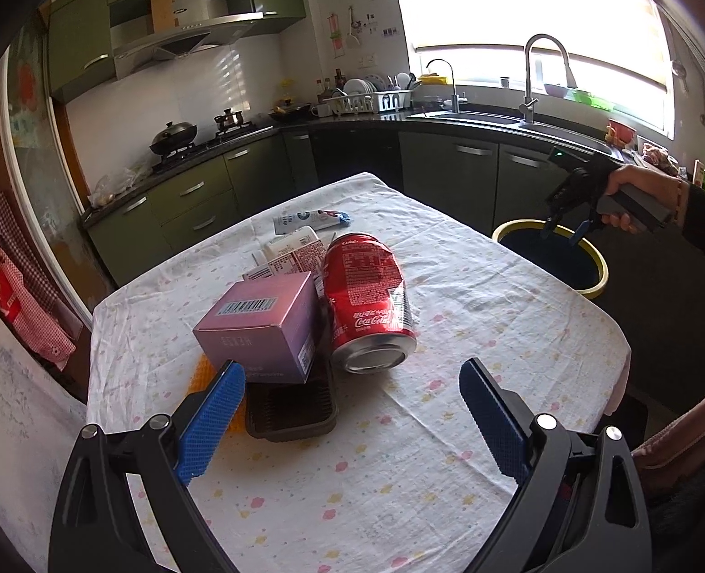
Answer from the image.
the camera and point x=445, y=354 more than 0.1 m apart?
yep
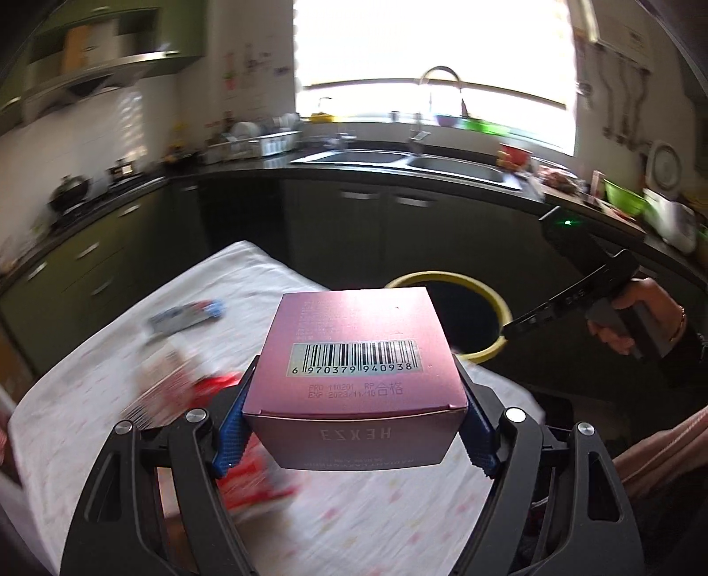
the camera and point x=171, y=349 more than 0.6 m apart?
nope
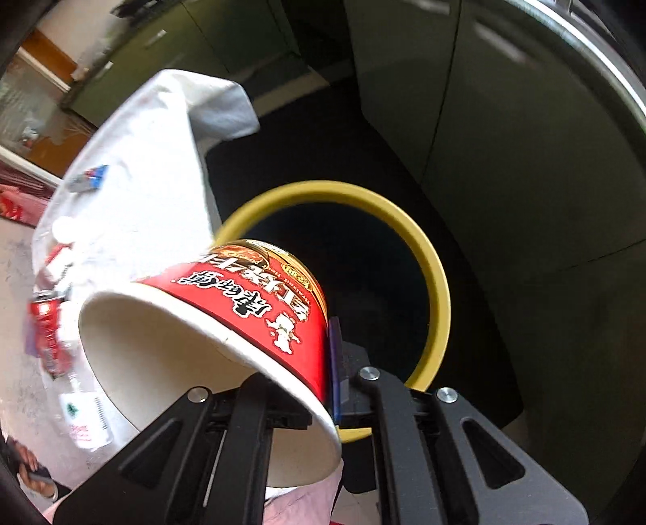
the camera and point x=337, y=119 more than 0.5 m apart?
yep
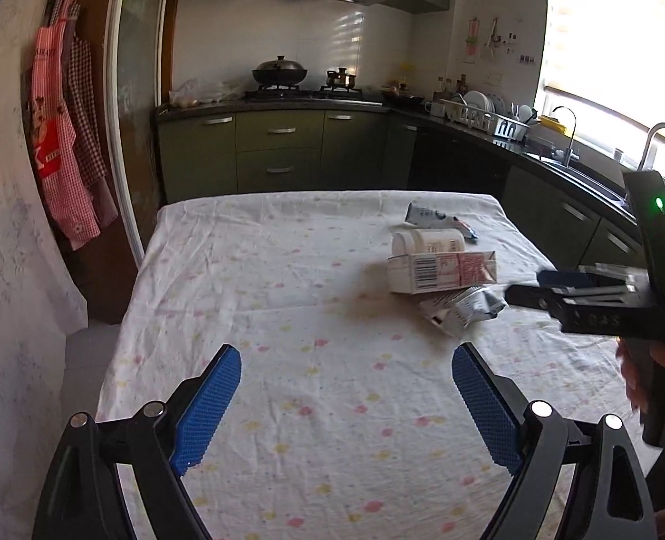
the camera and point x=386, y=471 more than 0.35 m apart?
nope
